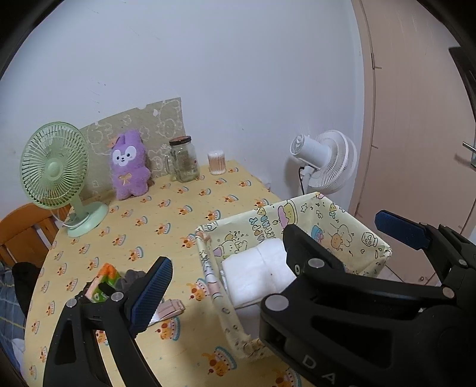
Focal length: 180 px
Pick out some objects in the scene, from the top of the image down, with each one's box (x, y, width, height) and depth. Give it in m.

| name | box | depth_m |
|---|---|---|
| purple plush toy | [110, 129, 41, 71] | 0.495 |
| white fan | [290, 130, 67, 65] | 0.659 |
| glass mason jar | [165, 136, 34, 46] | 0.545 |
| cotton swab container | [208, 150, 18, 25] | 0.579 |
| cartoon fabric storage basket | [195, 192, 197, 168] | 0.197 |
| white folded cloth | [222, 239, 73, 70] | 0.207 |
| orange and green packet | [85, 263, 36, 40] | 0.219 |
| gray cloth | [115, 269, 31, 24] | 0.206 |

